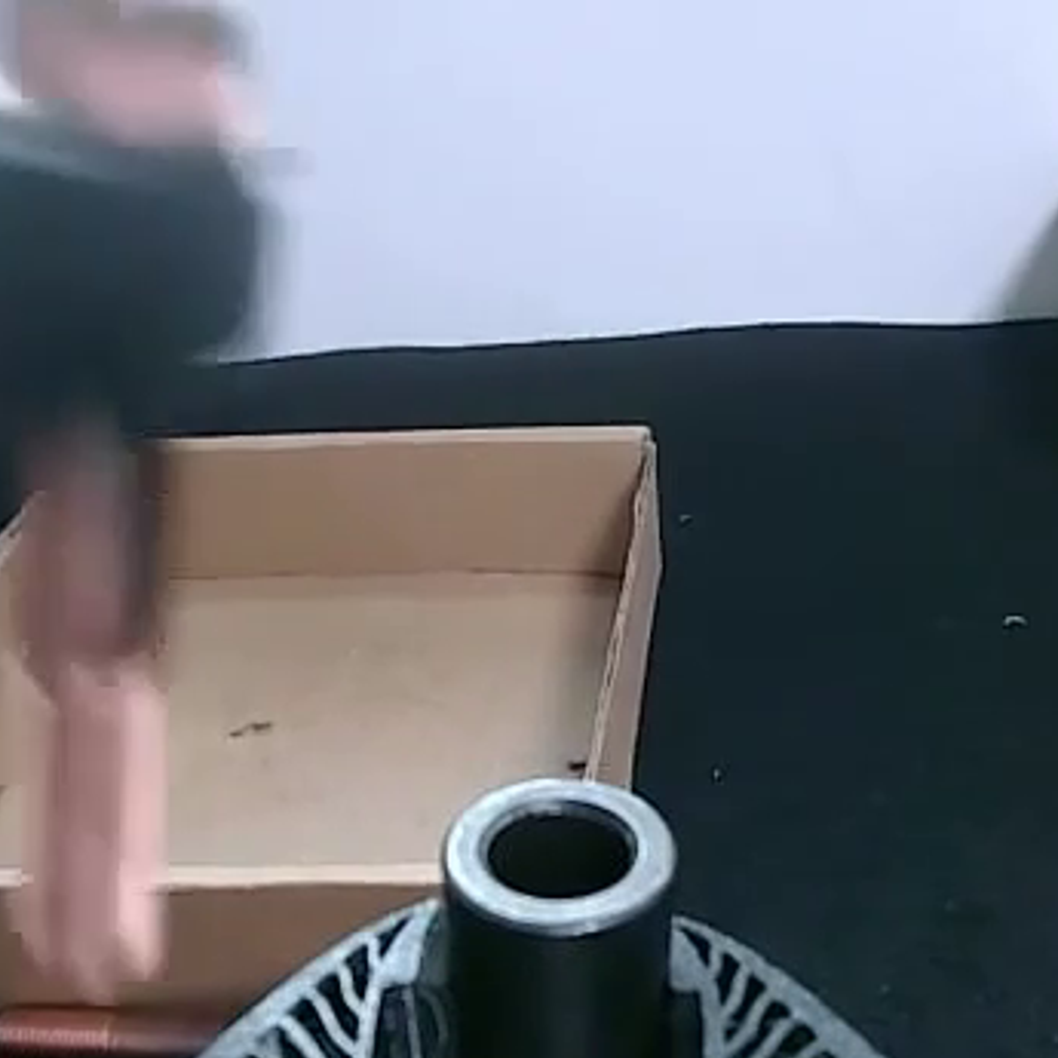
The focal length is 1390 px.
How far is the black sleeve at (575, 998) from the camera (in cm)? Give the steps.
Physical span ≈ 1.9 cm
Edges: (446, 998), (670, 998)
Span in the image = 670 - 446 = 224 px
Distance from the camera = focal length * physical span / span in the image = 1390 * 1.9 / 224 = 11.8 cm
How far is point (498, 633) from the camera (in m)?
0.370
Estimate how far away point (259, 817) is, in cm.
32.6
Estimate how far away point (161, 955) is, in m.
0.259
